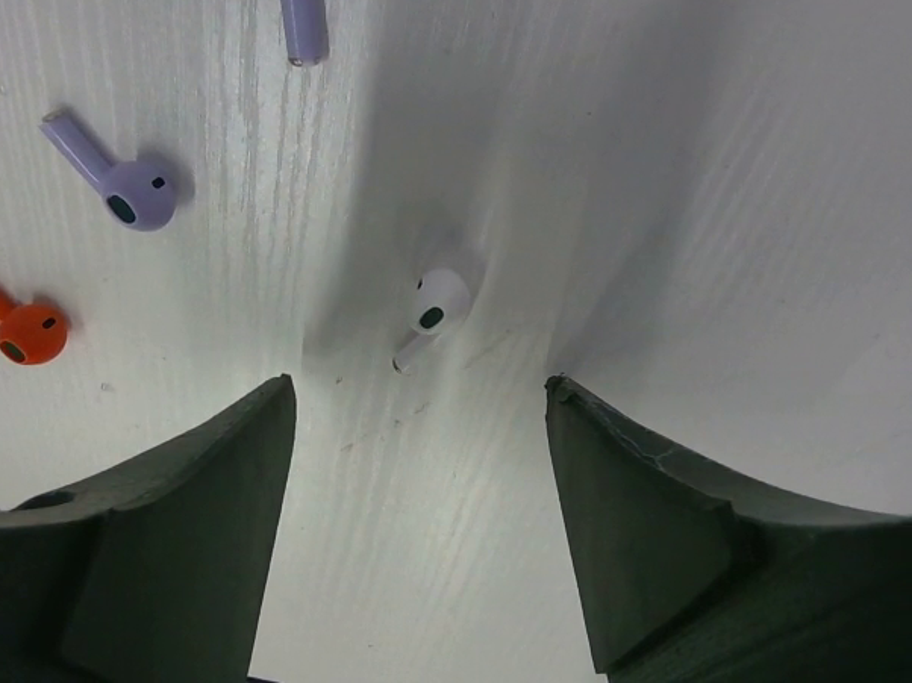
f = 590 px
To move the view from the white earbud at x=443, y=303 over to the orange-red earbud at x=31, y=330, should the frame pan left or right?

Left.

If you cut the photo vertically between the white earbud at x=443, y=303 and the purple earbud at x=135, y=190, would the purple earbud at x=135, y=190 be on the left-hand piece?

Yes.

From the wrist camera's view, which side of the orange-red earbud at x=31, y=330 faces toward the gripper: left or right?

Right.

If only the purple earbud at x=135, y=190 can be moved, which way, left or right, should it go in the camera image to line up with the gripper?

Right.

